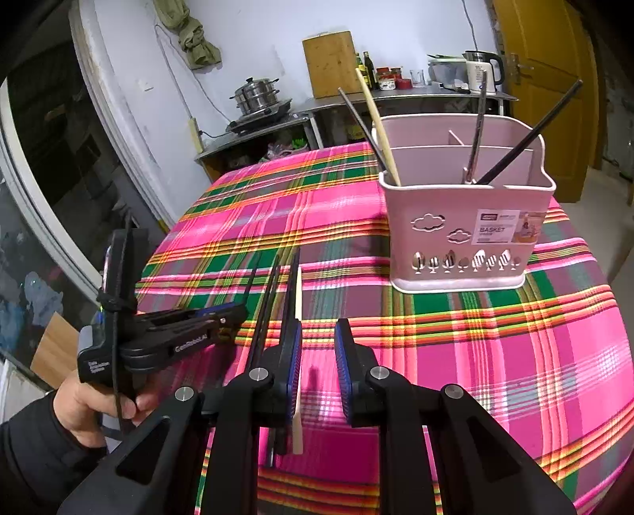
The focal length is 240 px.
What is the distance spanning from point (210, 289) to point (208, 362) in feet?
0.366

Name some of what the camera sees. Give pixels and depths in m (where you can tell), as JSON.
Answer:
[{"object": "metal utensil handle", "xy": [478, 127], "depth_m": 0.109}, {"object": "kettle", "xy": [473, 77]}, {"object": "cutting board", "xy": [329, 63], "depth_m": 1.110}, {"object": "steel pot", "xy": [256, 93], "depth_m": 1.098}, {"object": "pale wooden chopstick", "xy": [298, 301], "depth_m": 0.250}, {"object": "basket", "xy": [460, 222], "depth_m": 0.156}]

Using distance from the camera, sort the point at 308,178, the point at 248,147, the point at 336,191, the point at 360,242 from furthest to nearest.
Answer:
the point at 248,147 > the point at 308,178 > the point at 336,191 > the point at 360,242

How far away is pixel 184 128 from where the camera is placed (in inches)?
44.60

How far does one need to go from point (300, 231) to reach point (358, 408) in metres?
0.290

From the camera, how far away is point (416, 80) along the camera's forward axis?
1052mm

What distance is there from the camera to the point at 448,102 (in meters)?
1.058

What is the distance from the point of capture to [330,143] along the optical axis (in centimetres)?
139.7

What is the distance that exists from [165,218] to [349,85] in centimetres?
138.4

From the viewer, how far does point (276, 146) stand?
1.251m

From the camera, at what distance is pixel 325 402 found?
17.2 centimetres

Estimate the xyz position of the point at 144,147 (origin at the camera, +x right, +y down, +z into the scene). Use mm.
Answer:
(-898, -625, 937)

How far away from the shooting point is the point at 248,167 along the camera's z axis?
0.646 meters

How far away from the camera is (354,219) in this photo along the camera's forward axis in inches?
12.56

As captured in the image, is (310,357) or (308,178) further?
(308,178)

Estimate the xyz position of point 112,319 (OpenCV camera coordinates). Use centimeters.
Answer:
(-13.5, 3.6, 11.7)

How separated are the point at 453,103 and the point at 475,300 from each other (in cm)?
149.6

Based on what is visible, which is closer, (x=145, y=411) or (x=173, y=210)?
(x=145, y=411)
